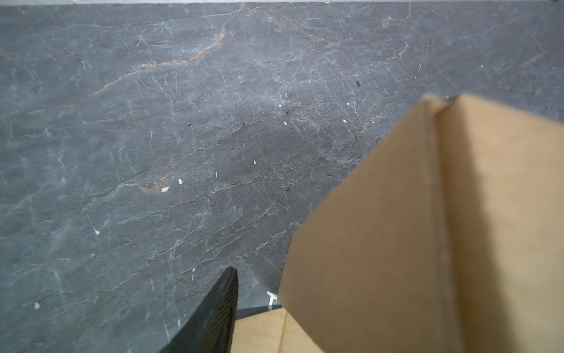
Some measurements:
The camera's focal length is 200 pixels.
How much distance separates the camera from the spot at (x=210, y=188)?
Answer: 7.3 inches
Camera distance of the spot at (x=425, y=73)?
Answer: 11.2 inches
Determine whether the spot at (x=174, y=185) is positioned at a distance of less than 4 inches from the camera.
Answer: no
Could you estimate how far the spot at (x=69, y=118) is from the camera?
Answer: 7.9 inches
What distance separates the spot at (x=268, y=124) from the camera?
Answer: 8.7 inches
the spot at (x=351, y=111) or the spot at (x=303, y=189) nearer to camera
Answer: the spot at (x=303, y=189)
